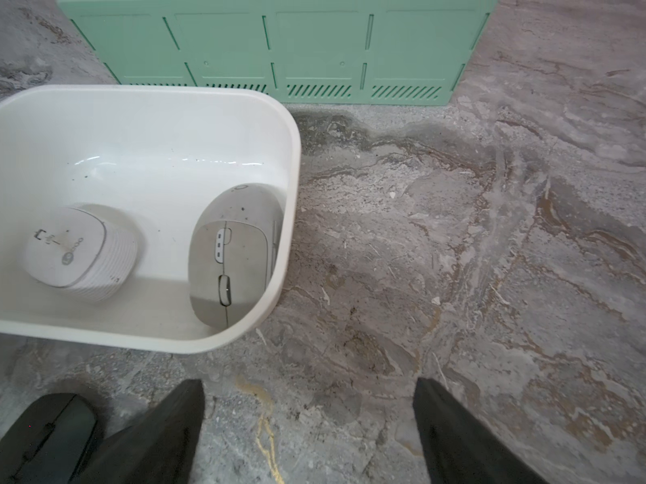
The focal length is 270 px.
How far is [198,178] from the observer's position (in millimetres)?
245

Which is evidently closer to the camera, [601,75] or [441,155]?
[441,155]

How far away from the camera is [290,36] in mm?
213

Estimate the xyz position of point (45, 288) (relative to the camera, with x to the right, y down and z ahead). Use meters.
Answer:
(-0.230, 0.036, 0.214)

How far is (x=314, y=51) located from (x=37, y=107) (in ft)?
0.739

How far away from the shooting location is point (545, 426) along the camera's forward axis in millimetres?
179

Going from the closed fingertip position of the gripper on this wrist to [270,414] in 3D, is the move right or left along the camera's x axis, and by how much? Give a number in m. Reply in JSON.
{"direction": "left", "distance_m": 0.036}

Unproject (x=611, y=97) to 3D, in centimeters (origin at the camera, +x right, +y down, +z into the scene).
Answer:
(26.8, -12.6, 26.4)

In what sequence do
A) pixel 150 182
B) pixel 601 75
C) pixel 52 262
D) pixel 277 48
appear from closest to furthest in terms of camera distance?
pixel 52 262, pixel 277 48, pixel 150 182, pixel 601 75

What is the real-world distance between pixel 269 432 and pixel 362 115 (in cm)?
25.8

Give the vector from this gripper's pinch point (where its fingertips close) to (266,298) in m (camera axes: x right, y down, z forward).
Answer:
(-0.031, -0.022, 0.046)

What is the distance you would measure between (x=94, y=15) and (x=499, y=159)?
0.357m

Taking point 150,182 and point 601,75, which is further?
point 601,75

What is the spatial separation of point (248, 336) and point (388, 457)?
0.382 feet

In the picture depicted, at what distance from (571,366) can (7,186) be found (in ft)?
1.403

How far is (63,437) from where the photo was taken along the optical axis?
160 millimetres

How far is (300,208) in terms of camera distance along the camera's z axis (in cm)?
23.2

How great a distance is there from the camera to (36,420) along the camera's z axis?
0.163 meters

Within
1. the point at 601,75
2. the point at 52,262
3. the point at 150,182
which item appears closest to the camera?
the point at 52,262

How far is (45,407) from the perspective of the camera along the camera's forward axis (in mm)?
168

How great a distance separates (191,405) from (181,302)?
0.142 m

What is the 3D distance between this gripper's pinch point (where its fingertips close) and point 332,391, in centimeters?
10.1

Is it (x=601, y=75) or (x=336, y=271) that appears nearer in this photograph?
(x=336, y=271)

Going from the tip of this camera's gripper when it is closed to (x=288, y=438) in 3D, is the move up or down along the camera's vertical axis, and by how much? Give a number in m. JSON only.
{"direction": "down", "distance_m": 0.070}

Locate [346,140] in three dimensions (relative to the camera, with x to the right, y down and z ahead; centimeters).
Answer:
(2.1, -8.9, 25.5)

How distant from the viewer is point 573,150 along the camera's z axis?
0.245m

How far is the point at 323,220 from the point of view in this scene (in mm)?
228
